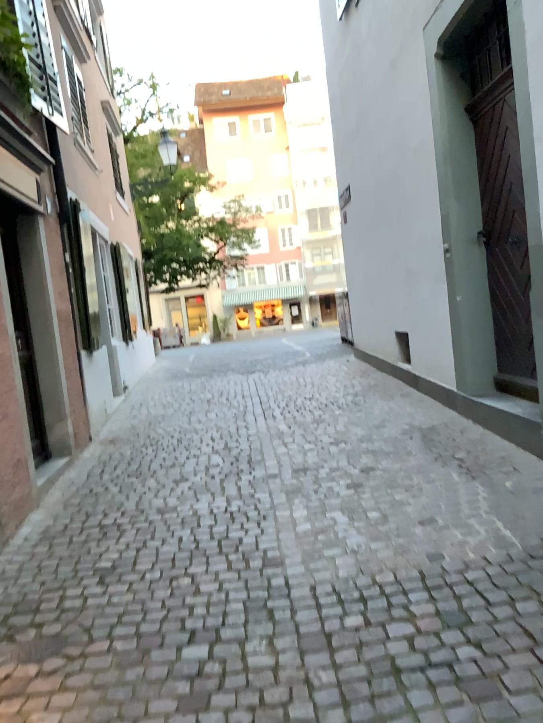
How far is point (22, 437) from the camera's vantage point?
406 cm

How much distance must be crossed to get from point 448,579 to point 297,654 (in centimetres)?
75

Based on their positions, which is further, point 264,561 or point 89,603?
point 264,561

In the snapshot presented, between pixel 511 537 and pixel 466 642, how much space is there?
0.87 metres

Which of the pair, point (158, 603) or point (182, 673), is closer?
point (182, 673)

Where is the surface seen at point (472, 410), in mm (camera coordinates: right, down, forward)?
(1534, 375, 4945)

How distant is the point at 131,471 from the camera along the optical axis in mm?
4920

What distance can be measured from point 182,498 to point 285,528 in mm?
947

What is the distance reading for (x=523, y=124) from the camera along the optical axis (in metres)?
3.59

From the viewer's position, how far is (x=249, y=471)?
466 centimetres

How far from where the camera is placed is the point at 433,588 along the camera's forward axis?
2609 millimetres

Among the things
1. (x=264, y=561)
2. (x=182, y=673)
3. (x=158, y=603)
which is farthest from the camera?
(x=264, y=561)

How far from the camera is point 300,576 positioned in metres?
2.88

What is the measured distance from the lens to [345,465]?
4434 mm

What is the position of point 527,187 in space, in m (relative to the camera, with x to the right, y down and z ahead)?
(1.41, -0.96, 3.59)

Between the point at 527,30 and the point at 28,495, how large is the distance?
3903mm

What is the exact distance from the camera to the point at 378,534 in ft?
10.5

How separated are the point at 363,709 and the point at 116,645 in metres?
0.98

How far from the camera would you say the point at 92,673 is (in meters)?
2.27

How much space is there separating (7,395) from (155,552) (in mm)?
1352

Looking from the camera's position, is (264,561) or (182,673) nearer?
(182,673)

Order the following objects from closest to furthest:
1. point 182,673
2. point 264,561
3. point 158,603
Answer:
point 182,673, point 158,603, point 264,561

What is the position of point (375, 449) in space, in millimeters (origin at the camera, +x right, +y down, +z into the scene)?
(746, 632, 4625)
